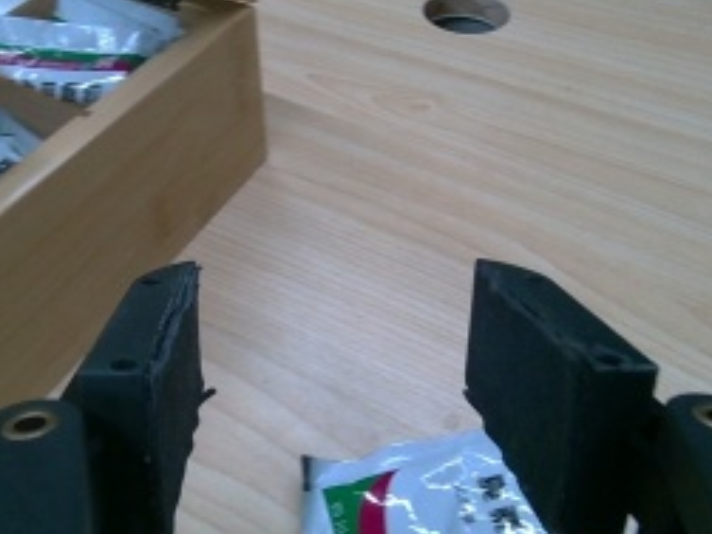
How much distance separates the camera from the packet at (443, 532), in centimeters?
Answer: 17 centimeters
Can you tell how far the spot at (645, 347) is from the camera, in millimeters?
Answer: 229 millimeters
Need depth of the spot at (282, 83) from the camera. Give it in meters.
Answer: 0.32 meters
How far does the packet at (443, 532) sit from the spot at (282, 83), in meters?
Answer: 0.23 meters
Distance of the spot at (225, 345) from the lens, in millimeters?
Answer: 220 millimeters
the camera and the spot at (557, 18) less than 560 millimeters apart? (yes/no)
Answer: yes
